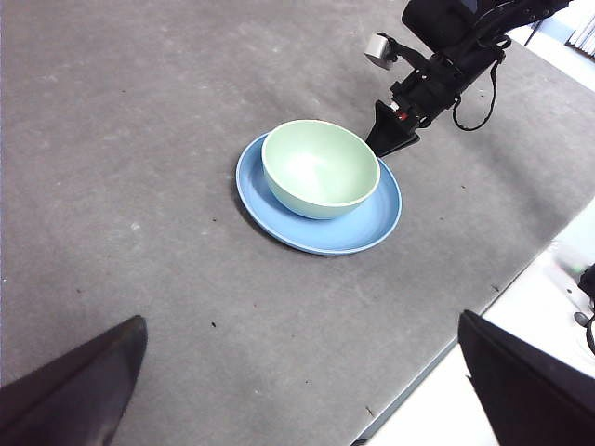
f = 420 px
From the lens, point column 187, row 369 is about 35.9 centimetres away.
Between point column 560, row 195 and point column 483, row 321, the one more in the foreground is point column 483, row 321.
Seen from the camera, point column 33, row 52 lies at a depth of 56.6 centimetres.
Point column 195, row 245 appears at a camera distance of 43.5 centimetres.
